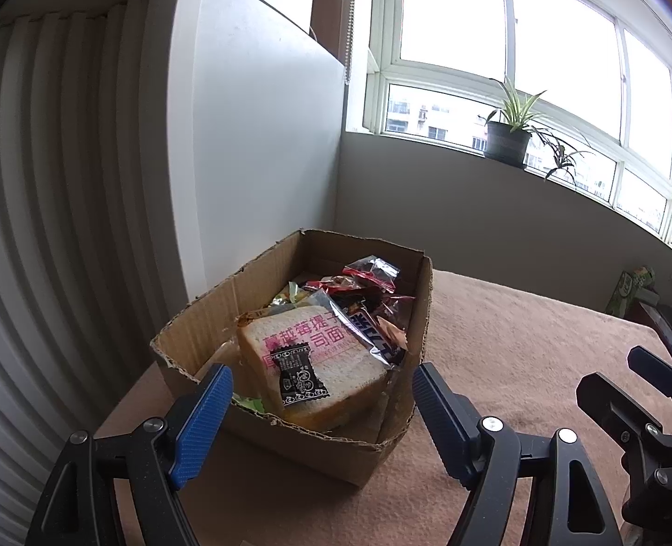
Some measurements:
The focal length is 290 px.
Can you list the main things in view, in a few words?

Cardboard box, packaged food, potted plant, window, black gripper arms

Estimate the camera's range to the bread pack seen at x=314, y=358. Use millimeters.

approx. 183 millimetres

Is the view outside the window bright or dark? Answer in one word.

Bright

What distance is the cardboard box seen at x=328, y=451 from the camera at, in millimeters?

approx. 115 millimetres

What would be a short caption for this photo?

Open box of packaged snacks between robot grippers

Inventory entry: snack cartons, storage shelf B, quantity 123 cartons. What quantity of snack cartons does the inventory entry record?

123 cartons

